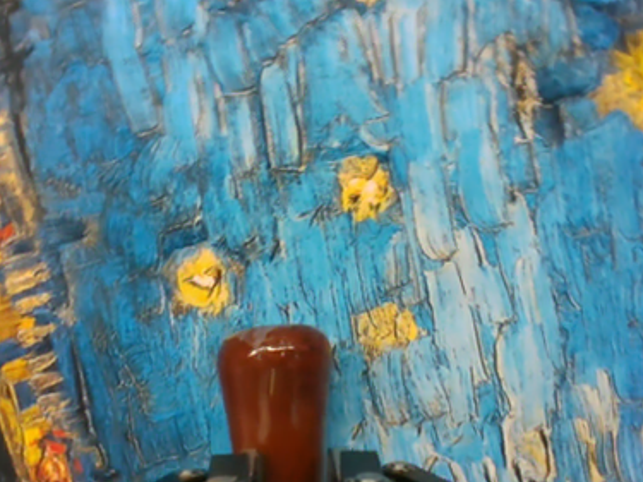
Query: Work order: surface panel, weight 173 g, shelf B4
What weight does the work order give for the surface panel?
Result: 173 g
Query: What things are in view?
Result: A glossy reddish-brown knob-like object, a textured blue painted surface with yellow patches, and dark gripper parts
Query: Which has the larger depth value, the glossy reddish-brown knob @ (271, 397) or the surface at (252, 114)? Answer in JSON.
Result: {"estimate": "surface at (252, 114)"}
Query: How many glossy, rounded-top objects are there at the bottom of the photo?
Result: One
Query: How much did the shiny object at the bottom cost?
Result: I can't tell its price from the photo.
